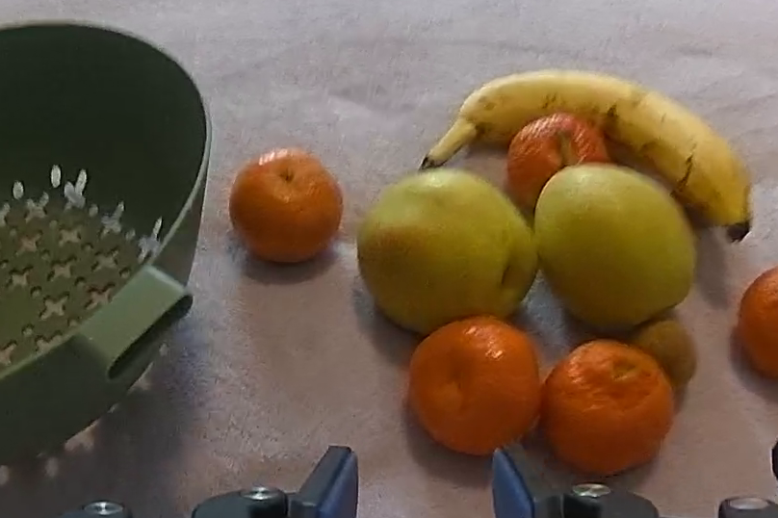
Is the tangerine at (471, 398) over 100 mm wide? Reply YES or NO. -> NO
From what you can see on screen, is the tangerine up or down from the banana? -> down
Horizontally in the photo, is the path from the banana to the tangerine to the right or to the left? -> left
